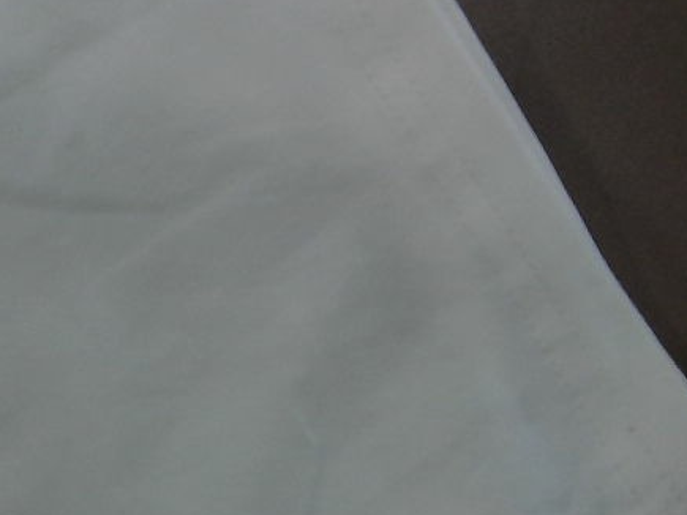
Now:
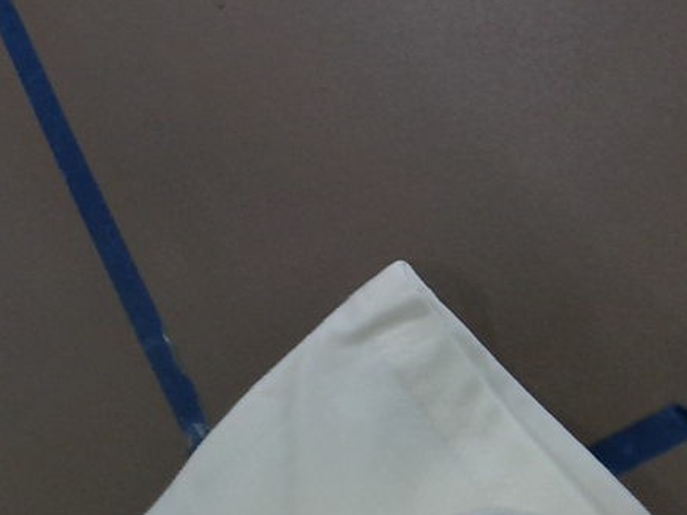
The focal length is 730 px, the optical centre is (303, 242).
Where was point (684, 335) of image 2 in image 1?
out of view
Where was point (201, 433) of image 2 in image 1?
out of view
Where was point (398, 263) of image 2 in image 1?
out of view
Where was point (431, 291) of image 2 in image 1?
out of view
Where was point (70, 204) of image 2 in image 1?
out of view
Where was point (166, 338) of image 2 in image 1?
out of view
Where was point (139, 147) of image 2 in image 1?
out of view
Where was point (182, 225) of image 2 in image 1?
out of view
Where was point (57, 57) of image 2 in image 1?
out of view
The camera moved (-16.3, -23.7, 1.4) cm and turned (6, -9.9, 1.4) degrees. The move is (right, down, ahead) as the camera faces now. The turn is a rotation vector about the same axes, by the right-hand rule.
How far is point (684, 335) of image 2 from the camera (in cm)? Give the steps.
In image 1: out of view, so can't triangulate
Depth by eye ~ 20.3 cm
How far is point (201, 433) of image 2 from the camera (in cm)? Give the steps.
In image 1: out of view, so can't triangulate
Depth by eye ~ 23.4 cm
